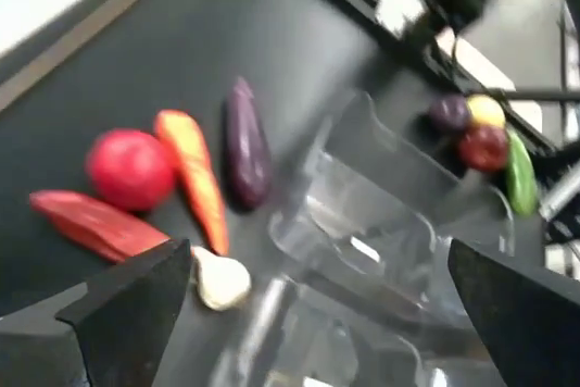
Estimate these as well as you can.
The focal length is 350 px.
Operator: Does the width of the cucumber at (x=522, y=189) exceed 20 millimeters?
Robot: yes
